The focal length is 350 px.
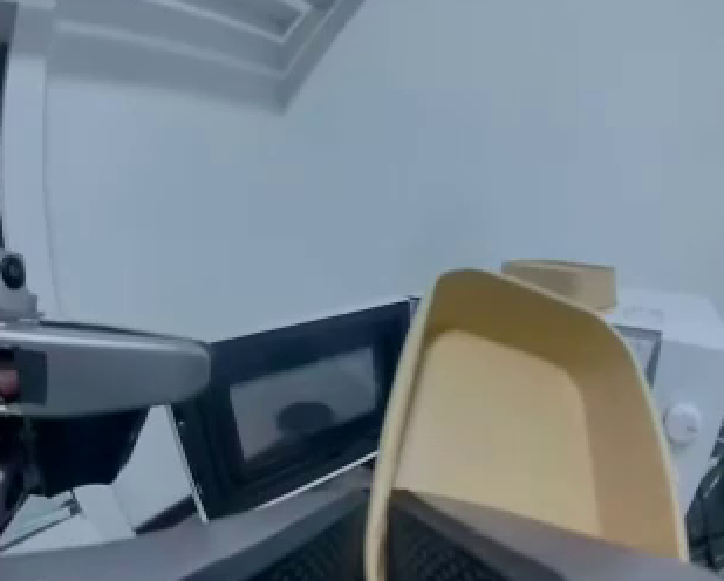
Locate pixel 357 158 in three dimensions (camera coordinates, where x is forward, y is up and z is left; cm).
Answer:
(125.8, 48.4, 2.0)

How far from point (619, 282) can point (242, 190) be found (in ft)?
4.30

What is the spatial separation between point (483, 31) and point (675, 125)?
0.62 metres

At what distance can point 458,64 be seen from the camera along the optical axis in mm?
997

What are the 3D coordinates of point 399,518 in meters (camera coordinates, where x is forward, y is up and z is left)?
(0.093, -0.068, -0.011)

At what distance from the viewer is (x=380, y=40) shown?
3.687ft

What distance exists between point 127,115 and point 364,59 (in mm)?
820

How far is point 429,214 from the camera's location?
3.734 feet

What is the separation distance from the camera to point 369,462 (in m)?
0.53

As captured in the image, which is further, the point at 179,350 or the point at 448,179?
the point at 448,179

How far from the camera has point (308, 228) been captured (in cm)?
144.0

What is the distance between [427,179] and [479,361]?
1051mm

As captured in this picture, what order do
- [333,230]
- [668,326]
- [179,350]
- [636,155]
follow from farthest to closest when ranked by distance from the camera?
[333,230]
[636,155]
[668,326]
[179,350]

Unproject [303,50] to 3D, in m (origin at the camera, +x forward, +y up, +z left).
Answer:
(1.312, 0.989, 0.248)

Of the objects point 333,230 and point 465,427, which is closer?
point 465,427

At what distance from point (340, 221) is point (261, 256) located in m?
0.35

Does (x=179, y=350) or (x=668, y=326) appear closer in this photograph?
(x=179, y=350)

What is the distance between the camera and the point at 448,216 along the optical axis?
1.10 metres

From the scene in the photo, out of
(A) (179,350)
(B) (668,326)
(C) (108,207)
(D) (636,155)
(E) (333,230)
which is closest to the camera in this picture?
(A) (179,350)

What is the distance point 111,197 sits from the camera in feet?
3.10

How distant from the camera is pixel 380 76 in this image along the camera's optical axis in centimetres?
114.8

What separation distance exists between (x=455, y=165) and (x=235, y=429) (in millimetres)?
980

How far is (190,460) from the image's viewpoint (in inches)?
13.81
